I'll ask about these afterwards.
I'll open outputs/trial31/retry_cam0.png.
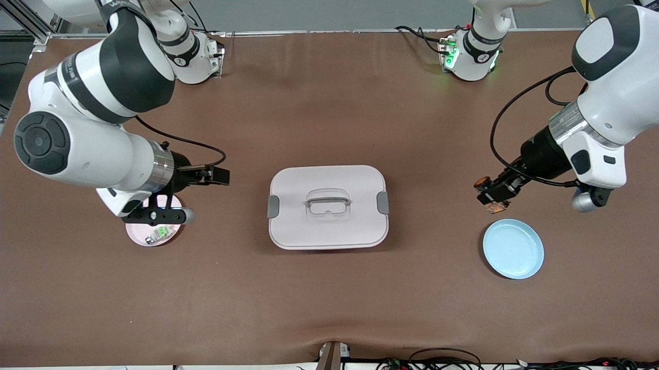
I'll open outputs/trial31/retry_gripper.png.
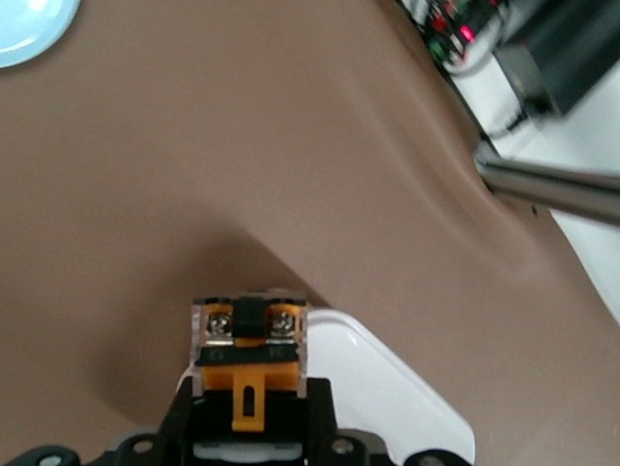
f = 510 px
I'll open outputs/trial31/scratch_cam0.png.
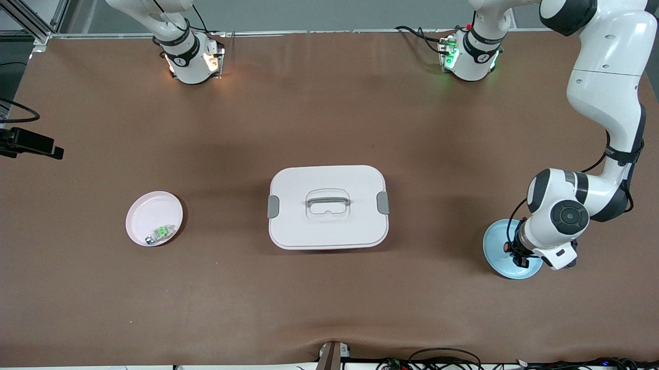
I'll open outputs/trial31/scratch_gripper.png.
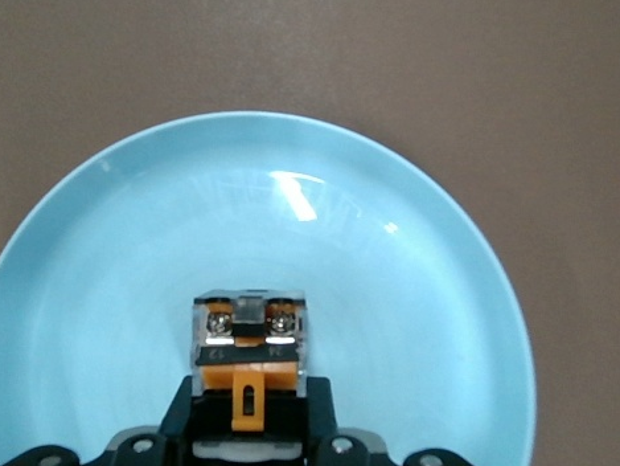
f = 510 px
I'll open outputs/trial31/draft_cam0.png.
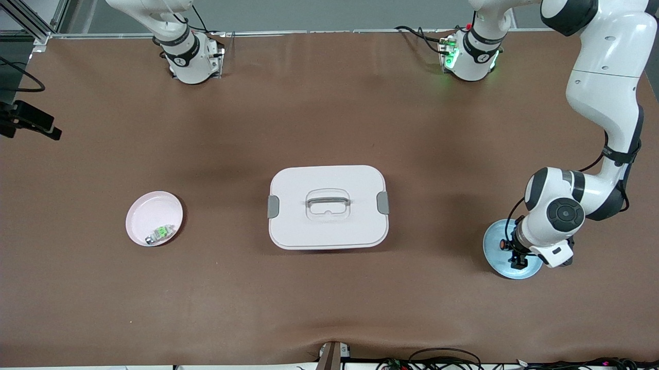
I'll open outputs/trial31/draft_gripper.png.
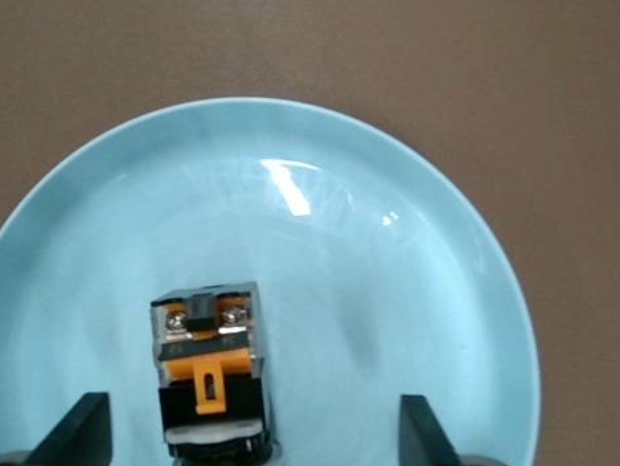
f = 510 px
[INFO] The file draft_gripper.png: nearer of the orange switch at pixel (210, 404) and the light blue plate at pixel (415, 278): the orange switch
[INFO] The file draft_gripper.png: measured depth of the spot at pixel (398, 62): 186 mm
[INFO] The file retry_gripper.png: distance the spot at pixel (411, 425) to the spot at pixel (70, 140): 462 mm
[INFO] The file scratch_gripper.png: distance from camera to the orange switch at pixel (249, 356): 136 mm
